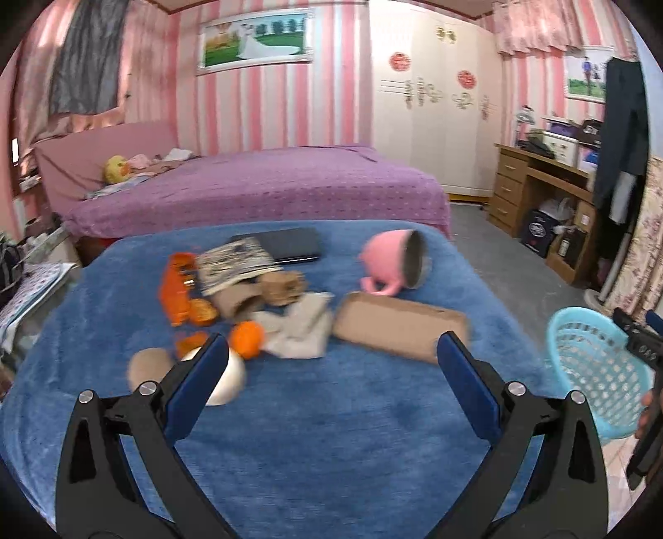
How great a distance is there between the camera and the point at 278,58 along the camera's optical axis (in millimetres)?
2105

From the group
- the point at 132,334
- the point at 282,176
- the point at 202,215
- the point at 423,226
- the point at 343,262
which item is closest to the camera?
the point at 132,334

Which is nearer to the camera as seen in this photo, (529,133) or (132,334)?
(132,334)

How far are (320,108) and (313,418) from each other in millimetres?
2964

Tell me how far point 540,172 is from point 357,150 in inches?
58.19

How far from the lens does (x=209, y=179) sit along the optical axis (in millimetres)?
1135

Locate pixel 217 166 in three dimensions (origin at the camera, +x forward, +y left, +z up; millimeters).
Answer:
(1513, 764, 650)

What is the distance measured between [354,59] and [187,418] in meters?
3.19

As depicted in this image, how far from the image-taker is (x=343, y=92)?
2.41m

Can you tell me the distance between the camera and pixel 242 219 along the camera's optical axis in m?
1.00

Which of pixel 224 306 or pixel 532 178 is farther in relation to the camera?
pixel 532 178

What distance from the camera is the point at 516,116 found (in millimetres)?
1545

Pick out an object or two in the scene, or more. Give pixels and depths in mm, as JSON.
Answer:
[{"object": "dark tablet", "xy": [290, 245], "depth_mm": 407}, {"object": "orange fruit", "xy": [248, 338], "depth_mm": 236}, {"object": "crumpled tissue", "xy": [301, 330], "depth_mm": 248}, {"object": "purple bed", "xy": [257, 187], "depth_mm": 985}, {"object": "brown phone case", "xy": [398, 328], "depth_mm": 271}, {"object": "orange wrapper", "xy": [178, 288], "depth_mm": 270}]

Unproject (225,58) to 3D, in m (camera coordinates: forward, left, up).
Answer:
(2.002, 1.194, 2.310)

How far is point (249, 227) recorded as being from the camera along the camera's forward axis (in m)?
0.47

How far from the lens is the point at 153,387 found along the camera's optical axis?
2.37 inches

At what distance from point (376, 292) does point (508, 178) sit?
2.15 m

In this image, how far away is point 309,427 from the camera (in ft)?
0.58
